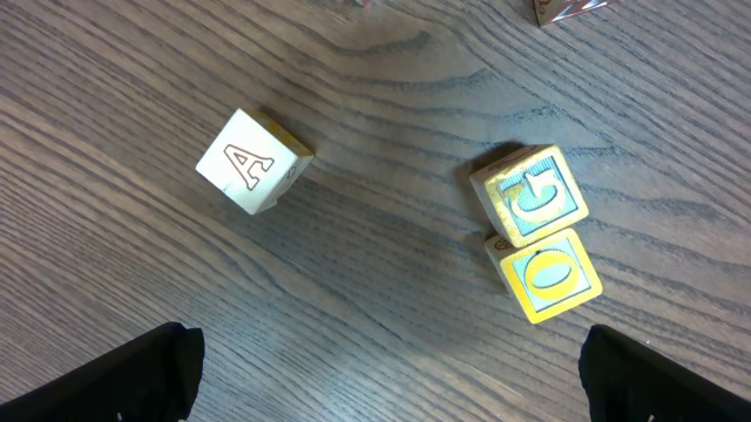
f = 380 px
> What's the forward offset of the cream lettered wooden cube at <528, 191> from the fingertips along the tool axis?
roughly 5.8 cm
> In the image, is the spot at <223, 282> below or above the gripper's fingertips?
above
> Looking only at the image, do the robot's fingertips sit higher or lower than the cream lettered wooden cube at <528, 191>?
lower
